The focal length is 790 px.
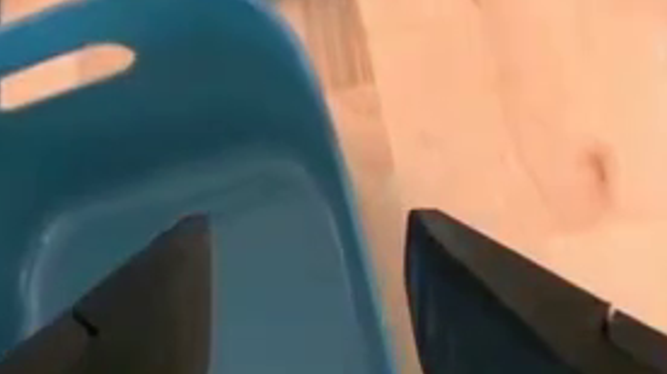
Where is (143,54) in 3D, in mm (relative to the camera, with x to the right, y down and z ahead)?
(-65, -45, 258)

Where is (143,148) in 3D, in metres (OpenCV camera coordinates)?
(-0.079, -0.016, 0.315)

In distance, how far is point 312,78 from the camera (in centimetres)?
20.9

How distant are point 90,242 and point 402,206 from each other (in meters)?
0.135

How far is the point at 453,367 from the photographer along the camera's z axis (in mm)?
93

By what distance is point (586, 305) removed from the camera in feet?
0.262

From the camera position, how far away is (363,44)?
0.333 m

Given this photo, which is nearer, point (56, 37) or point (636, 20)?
point (56, 37)

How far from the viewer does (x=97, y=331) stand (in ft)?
0.224

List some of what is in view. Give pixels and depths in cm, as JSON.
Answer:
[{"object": "teal bin", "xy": [59, 187], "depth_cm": 32.5}]

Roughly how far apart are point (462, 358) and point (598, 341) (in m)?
0.020

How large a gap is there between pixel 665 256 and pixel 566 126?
0.184 feet

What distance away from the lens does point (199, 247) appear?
3.72 inches

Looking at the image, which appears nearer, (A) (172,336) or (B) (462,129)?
(A) (172,336)

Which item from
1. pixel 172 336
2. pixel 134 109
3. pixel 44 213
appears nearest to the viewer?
pixel 172 336

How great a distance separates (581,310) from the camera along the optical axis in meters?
0.079

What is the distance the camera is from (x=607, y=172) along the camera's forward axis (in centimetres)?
29.7

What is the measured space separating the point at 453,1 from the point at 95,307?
0.278 meters
